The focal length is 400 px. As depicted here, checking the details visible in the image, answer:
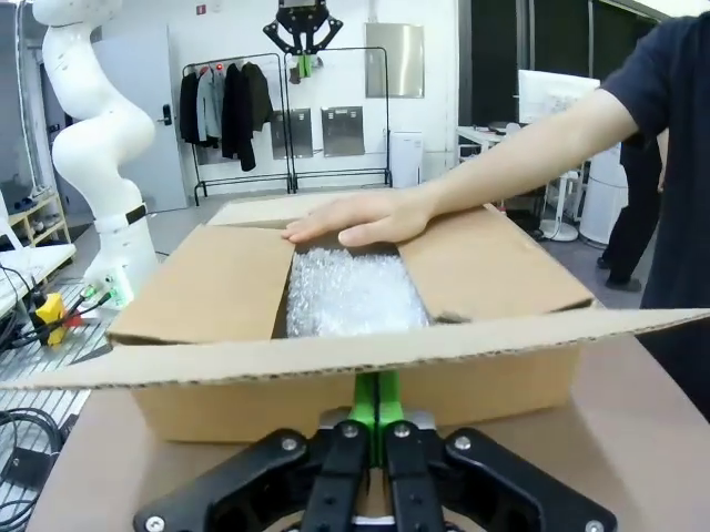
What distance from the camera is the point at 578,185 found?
114.54 inches

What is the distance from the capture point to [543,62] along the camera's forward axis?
3.736m

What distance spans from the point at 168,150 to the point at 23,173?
147.5 cm

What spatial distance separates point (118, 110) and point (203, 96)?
314.3 cm

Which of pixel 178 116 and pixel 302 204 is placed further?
pixel 178 116

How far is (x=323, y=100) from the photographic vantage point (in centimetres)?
371.0

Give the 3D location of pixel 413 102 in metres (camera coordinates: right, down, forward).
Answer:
(0.576, -1.812, 3.813)

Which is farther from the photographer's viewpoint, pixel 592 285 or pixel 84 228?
pixel 84 228

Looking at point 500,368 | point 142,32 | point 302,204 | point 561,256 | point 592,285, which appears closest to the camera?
point 500,368

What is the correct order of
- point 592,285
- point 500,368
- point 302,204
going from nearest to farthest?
point 500,368, point 302,204, point 592,285

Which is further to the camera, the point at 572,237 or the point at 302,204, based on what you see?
the point at 572,237

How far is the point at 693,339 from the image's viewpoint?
1.246 ft

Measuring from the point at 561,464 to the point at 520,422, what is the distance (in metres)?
0.054

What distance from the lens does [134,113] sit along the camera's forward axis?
2.170 feet

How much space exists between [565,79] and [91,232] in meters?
4.518

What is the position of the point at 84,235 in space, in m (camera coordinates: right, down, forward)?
(-2.780, -0.425, 3.355)

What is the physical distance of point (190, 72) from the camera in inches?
130.67

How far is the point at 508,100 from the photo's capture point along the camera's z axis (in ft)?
12.928

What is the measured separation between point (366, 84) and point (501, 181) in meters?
3.704

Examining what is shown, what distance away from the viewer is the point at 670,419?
10.46 inches

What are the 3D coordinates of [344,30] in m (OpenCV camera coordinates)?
(-0.130, -2.426, 3.372)

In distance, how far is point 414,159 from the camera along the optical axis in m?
3.798

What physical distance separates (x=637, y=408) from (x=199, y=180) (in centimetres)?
427.0
